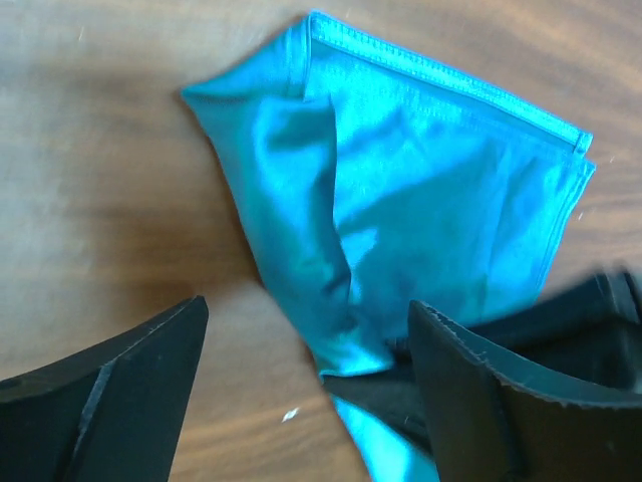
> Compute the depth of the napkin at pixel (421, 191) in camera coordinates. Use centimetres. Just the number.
18.5
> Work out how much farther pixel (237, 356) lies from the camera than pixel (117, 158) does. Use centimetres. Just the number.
4.6
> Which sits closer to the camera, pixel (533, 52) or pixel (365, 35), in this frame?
pixel (365, 35)
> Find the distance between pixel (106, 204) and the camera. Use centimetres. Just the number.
13.4
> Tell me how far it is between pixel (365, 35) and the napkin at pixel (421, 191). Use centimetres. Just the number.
7.2
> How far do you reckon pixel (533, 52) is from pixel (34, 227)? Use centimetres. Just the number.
21.9
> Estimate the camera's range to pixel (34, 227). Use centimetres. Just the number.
12.8
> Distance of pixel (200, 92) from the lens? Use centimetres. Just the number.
13.2
